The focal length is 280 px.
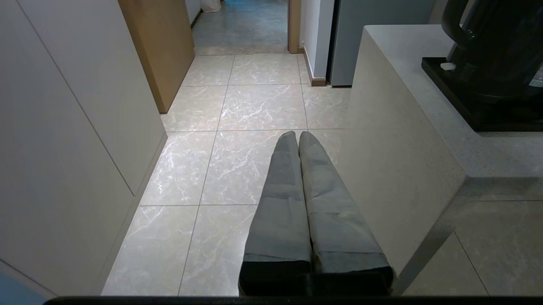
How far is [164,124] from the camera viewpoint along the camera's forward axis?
1667mm

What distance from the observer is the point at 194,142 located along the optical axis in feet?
5.064

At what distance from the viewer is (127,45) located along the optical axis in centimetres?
117.9

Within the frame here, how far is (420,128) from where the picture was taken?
0.449 metres

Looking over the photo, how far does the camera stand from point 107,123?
1.021 meters

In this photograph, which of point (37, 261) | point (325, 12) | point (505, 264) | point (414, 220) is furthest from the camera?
point (325, 12)

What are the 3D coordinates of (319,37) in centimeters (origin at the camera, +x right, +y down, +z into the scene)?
(29.9, -73.7, 169.5)

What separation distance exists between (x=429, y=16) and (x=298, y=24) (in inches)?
35.18

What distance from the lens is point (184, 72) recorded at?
2.098 meters

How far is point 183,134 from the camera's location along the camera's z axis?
1.596 metres

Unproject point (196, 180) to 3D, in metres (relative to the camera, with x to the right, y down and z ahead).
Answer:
(-0.363, 0.114, 1.344)

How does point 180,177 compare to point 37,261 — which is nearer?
point 37,261

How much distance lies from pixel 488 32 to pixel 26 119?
3.201 ft

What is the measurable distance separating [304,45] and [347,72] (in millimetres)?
500

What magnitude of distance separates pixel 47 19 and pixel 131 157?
1.872ft

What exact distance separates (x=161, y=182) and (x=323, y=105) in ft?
3.478

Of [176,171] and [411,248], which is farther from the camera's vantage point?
[176,171]

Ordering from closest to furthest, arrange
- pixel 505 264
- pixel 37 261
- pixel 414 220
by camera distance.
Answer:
pixel 414 220
pixel 37 261
pixel 505 264

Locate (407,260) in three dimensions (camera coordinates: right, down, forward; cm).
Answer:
(25.5, 19.4, 51.2)

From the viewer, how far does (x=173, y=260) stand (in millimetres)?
1049

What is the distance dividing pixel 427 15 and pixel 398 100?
5.148 ft

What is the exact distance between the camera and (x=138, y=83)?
4.141ft

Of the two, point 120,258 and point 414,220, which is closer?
point 414,220
